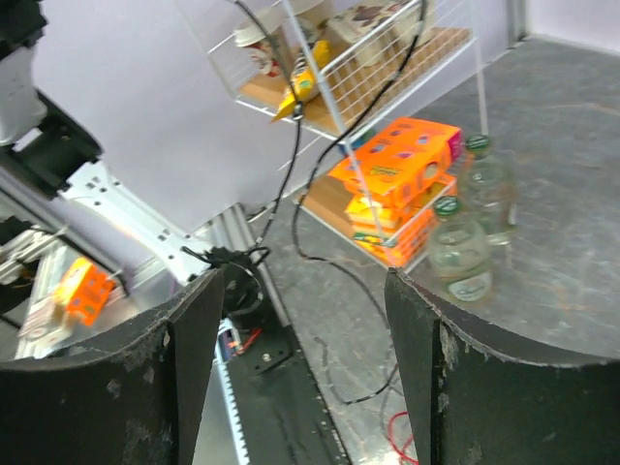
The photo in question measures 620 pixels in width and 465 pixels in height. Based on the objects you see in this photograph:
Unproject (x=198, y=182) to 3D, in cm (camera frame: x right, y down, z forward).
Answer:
(-22.2, -10.2, 76.2)

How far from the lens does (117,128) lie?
0.64m

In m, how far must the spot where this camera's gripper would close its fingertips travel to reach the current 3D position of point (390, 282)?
0.03

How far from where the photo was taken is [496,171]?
428mm

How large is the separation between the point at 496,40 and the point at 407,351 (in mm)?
926

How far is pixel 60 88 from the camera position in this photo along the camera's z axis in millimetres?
575

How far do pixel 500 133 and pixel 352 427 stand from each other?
0.52 meters

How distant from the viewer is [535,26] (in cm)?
79.1

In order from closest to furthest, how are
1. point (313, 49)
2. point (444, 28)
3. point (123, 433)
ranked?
point (123, 433)
point (444, 28)
point (313, 49)

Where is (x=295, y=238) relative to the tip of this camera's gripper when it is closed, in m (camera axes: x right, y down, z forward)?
(-0.020, -0.008, 0.538)

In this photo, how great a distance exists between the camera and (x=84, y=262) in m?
0.80

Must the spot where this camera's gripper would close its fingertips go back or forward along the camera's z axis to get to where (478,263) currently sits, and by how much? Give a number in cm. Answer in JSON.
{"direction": "forward", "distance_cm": 25.2}

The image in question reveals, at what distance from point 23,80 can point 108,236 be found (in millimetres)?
488

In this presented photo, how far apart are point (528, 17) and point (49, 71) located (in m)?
0.91

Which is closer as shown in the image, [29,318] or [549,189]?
[549,189]

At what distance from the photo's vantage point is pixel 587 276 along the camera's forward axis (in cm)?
43.7

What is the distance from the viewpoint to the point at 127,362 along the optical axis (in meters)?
0.07

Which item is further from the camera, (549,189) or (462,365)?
(549,189)

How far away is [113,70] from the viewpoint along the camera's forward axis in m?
0.58

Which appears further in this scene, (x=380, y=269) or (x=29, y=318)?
(x=29, y=318)

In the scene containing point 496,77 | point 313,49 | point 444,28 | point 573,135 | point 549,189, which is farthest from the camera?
point 496,77

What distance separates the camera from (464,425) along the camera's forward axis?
2.95 inches

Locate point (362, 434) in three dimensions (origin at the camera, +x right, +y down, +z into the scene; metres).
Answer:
(0.063, 0.232, 0.433)

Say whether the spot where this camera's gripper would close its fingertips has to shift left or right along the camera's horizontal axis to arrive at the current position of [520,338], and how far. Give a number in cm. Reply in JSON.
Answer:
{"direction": "right", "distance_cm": 4.9}

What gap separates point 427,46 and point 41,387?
18.03 inches

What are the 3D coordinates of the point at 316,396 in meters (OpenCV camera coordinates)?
(0.010, 0.209, 0.482)

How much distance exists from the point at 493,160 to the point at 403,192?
0.11 m
